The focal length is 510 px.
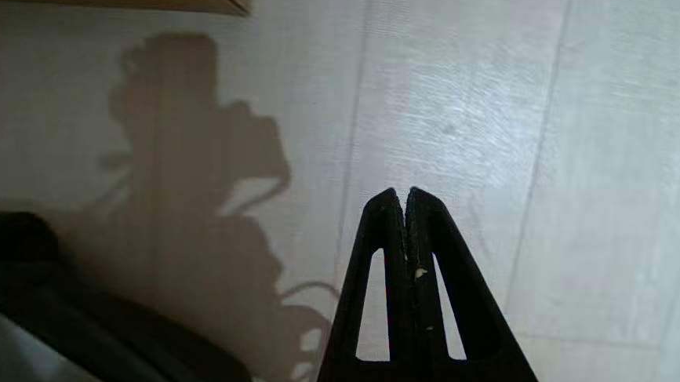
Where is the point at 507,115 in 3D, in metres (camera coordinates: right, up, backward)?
(0.179, 0.080, -0.533)

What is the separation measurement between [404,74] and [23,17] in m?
0.382

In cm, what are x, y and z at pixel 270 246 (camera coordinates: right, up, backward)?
(-7.6, -6.2, -55.9)

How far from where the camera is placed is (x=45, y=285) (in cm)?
35.9

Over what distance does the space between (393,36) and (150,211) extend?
12.48 inches

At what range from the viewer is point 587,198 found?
54.9 cm

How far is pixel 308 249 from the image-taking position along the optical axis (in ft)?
1.839

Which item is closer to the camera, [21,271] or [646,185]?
[21,271]

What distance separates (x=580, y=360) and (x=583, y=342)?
0.024m

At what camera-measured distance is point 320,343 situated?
0.581 meters

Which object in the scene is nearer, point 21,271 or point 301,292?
point 21,271

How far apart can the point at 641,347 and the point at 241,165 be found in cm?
52.3

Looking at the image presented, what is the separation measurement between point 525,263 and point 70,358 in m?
0.456

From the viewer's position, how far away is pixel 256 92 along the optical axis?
1.734 feet

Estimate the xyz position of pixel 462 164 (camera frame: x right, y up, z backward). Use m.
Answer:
(0.133, 0.029, -0.543)

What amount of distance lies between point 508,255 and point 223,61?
374 millimetres

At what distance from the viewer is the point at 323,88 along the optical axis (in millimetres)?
528

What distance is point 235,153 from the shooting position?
1.771 feet

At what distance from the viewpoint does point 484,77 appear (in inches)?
20.68

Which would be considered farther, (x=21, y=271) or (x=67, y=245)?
(x=67, y=245)

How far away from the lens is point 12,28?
51.7 cm
